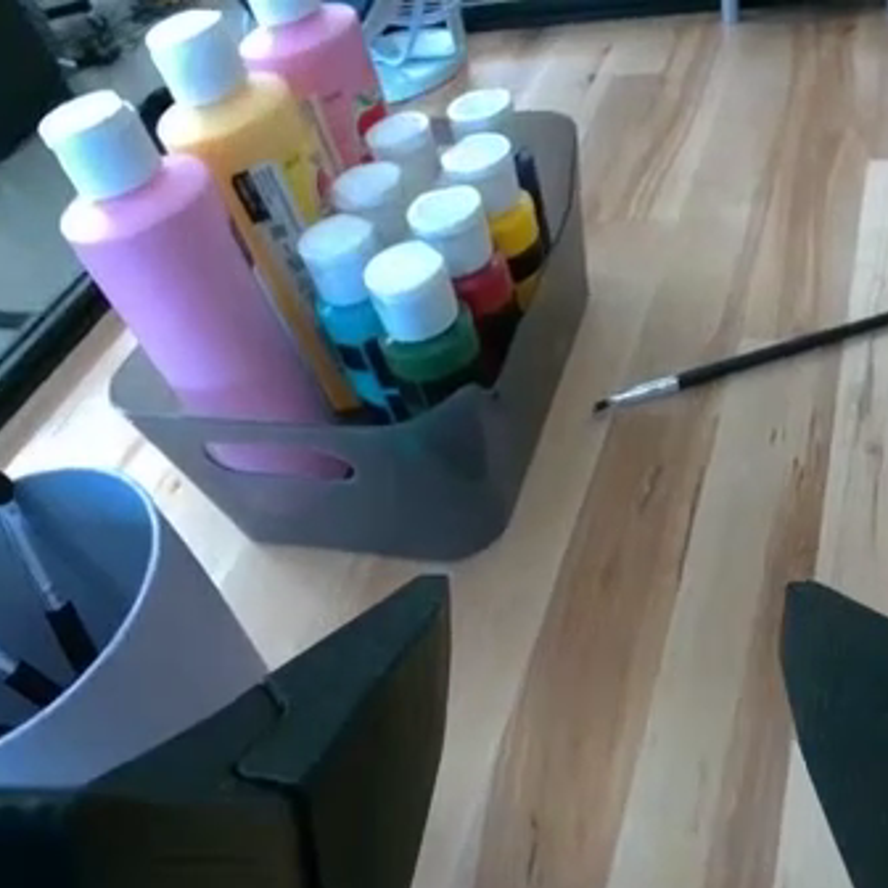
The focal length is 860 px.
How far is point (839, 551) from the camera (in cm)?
29.3
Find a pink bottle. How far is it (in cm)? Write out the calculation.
Position in the image: (146, 225)
Edge pixels: (112, 303), (235, 241)
Size in the image = sqrt((235 - 112)^2 + (303 - 241)^2) = 138 px
Physical size ≈ 4.4 cm
Distance = focal length * physical size / size in the image = 860 * 4.4 / 138 = 27.4 cm
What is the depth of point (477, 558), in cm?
32.4
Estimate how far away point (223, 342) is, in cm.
29.0
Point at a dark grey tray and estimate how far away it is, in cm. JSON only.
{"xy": [429, 492], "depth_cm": 29.3}
